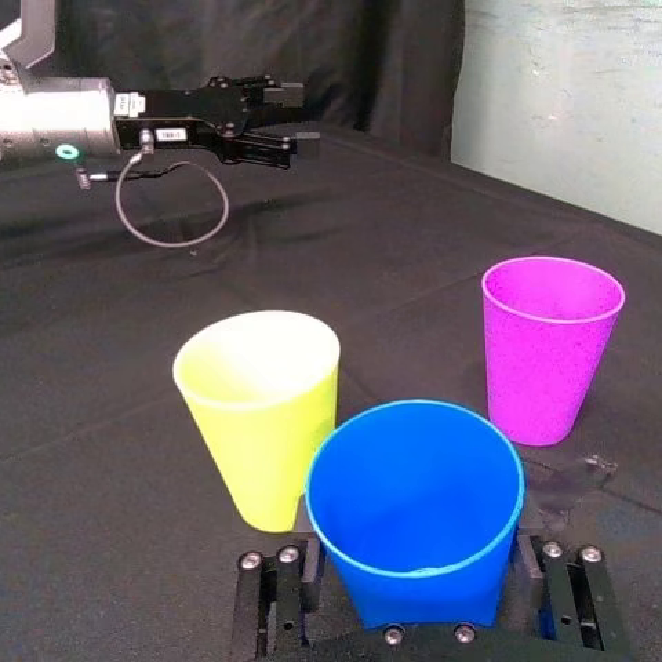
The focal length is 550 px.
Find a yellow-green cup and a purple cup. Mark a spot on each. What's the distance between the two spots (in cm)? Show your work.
Yellow-green cup: pixel (257, 375), depth ≈ 24.2 cm
Purple cup: pixel (550, 355), depth ≈ 23.6 cm
Gap in the image plane ≈ 12.9 cm
Depth gap = 24.2 - 23.6 = 0.6 cm
Straight-line distance = √(gap in the image plane² + depth gap²) = √(12.9² + 0.6²) = 12.9 cm
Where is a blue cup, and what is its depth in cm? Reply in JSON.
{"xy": [417, 493], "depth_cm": 18.9}
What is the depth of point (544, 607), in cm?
14.7
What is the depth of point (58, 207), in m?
0.592
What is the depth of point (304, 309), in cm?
40.0
